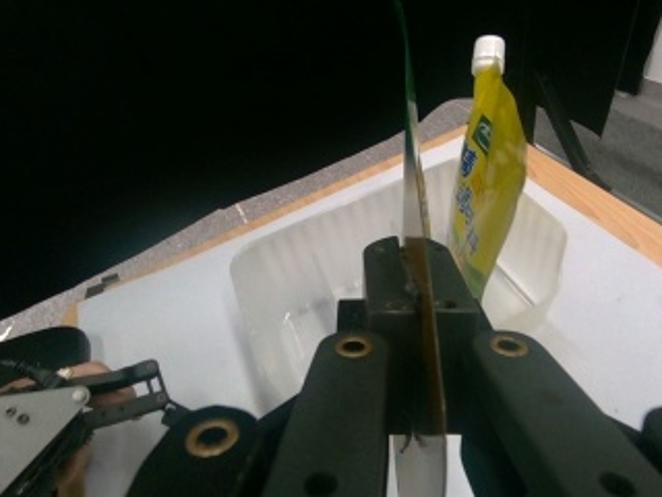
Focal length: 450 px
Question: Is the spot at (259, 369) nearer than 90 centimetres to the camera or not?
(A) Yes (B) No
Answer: A

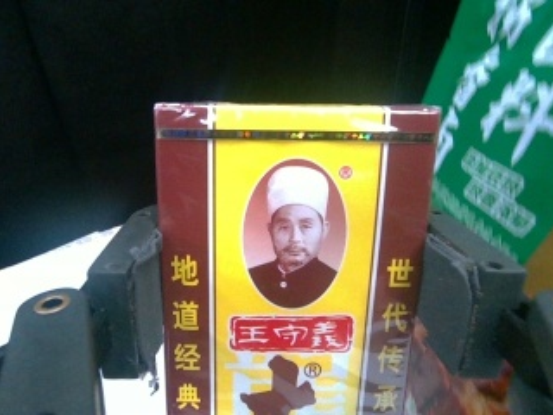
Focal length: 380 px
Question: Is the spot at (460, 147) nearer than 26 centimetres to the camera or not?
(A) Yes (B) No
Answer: A

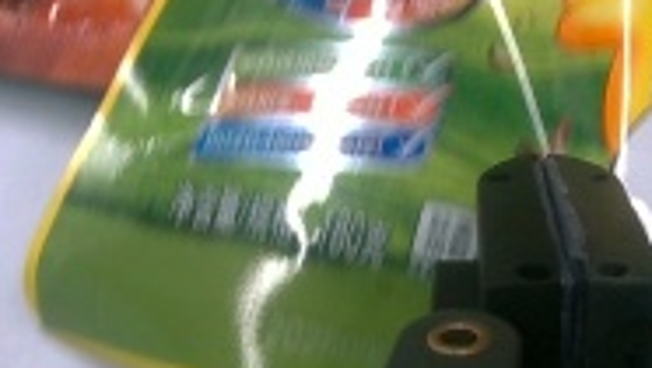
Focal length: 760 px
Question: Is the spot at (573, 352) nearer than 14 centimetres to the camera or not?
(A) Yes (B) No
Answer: A

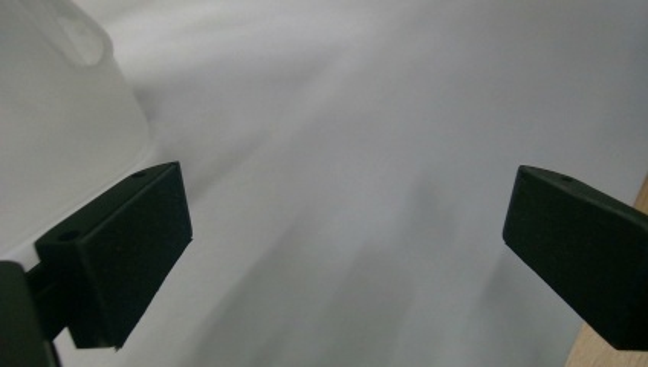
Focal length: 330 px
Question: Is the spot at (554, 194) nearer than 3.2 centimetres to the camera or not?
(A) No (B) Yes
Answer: A

